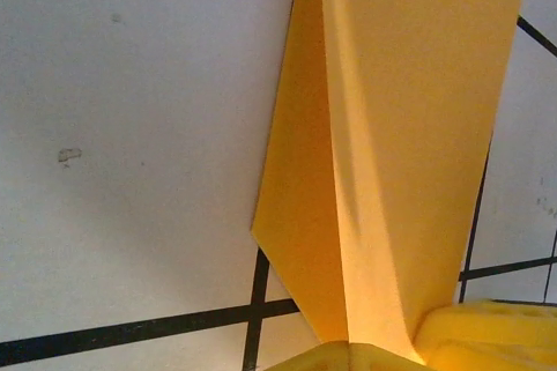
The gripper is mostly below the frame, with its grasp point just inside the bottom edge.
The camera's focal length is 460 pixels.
I need to line up with the orange-yellow paper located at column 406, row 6. How far sideways?
Right by 0.6 inches

Along the approach vector, what's the offset from the TCP to the orange-yellow paper?
2.5 inches

Say whether I should move up or down, in my camera's view, to point at the orange-yellow paper.
Up

